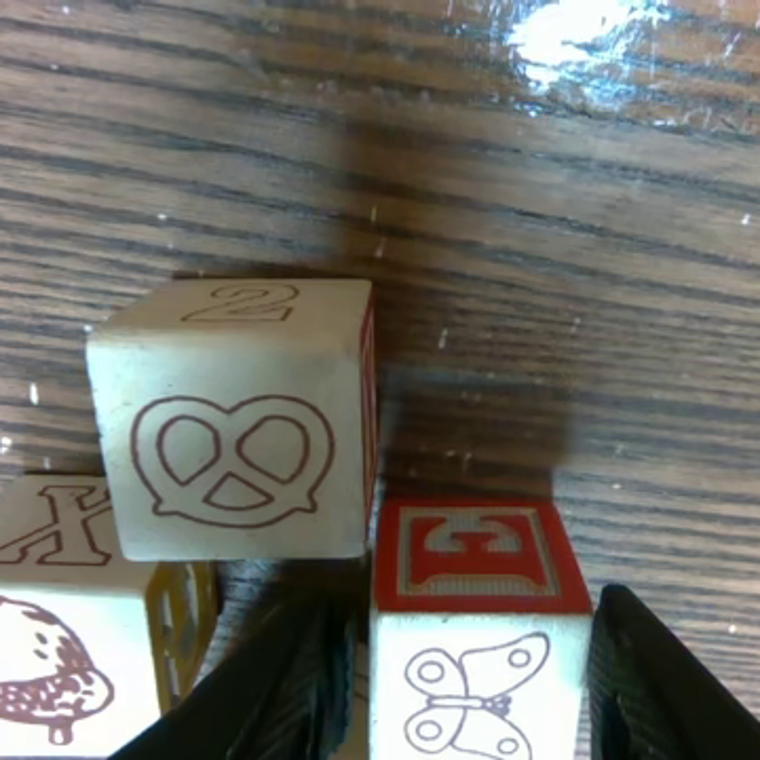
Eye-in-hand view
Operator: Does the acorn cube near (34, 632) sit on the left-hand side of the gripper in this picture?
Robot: Yes
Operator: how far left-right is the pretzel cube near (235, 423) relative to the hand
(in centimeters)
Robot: Left 2.3 centimeters
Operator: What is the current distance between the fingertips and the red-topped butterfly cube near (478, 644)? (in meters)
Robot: 0.008 meters
